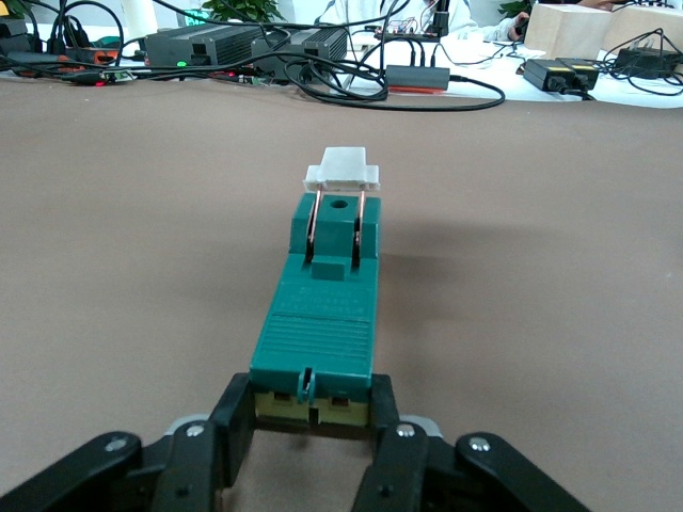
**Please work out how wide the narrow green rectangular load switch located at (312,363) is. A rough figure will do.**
4 cm

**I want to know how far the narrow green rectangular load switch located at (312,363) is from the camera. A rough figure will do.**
15 cm

